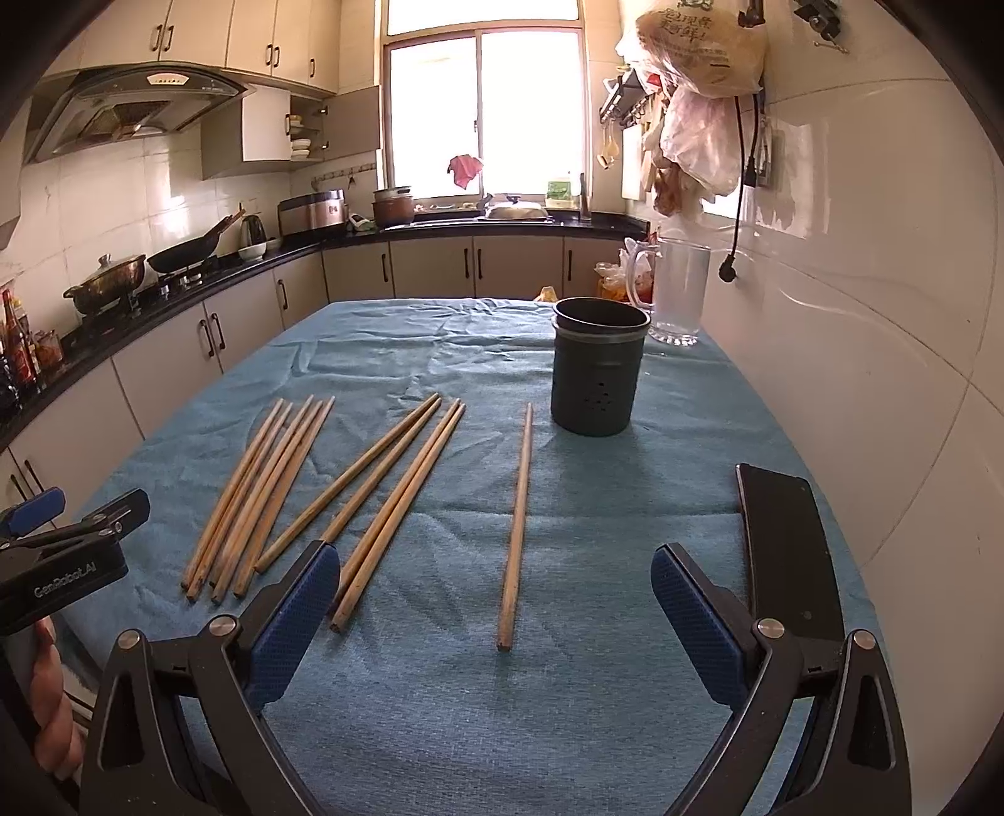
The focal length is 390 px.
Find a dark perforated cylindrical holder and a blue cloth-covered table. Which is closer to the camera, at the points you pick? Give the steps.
Dark perforated cylindrical holder: pixel (598, 371), depth ~ 28.7 cm
Blue cloth-covered table: pixel (440, 722), depth ~ 13.7 cm
Comparison: 13.7 < 28.7
Closer: blue cloth-covered table
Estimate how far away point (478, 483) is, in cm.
27.7
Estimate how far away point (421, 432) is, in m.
0.328
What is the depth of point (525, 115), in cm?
153.1
